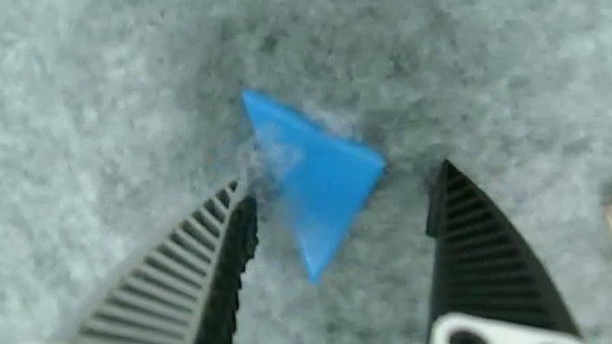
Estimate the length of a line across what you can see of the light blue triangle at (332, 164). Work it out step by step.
Actual size ≈ 2.3 cm
Edge pixels: (279, 186), (370, 149)
Apparent size = √((370 − 279)² + (186 − 149)²) = 98 px
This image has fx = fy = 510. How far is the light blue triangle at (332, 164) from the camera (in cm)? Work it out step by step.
Distance = focal length × actual size ÷ apparent size = 510 × 2.3 ÷ 98 = 12.0 cm
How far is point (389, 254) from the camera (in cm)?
12.6
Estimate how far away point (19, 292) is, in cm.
12.8
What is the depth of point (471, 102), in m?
0.118
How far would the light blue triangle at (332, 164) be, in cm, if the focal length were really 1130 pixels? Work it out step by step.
Distance = focal length × actual size ÷ apparent size = 1130 × 2.3 ÷ 98 = 26.5 cm
